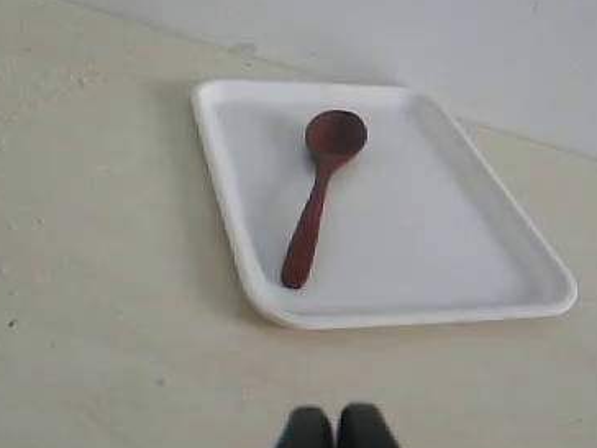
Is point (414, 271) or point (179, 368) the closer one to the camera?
point (179, 368)

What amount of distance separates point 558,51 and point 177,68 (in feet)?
0.932

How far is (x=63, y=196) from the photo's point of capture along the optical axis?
0.470 m

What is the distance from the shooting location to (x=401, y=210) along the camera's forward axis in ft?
1.686

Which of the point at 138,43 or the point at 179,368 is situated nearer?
the point at 179,368

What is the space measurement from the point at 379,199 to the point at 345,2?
0.597 feet

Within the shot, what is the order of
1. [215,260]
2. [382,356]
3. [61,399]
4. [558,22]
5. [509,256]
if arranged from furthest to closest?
[558,22], [509,256], [215,260], [382,356], [61,399]

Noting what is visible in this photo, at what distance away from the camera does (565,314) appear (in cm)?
45.9

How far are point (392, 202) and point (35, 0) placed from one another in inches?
14.07

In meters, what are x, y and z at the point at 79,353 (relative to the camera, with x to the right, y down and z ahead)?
(-0.100, 0.060, 0.376)

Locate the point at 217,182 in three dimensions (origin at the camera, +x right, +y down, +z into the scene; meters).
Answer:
(-0.049, -0.025, 0.496)

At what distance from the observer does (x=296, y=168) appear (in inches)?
21.02

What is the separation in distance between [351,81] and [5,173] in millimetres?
287

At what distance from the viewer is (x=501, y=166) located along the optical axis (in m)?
0.590

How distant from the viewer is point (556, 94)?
60.6 centimetres

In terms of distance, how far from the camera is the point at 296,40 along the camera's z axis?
0.649 metres

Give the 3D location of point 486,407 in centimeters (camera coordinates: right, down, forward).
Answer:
(9.2, 9.0, 38.8)

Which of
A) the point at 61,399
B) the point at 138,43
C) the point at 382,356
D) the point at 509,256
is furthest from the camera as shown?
the point at 138,43

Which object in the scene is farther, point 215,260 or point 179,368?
point 215,260

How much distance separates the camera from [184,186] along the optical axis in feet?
1.634

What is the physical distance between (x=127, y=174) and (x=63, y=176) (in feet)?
0.120

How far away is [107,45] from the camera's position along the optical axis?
63.7 centimetres

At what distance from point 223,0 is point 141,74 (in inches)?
3.82
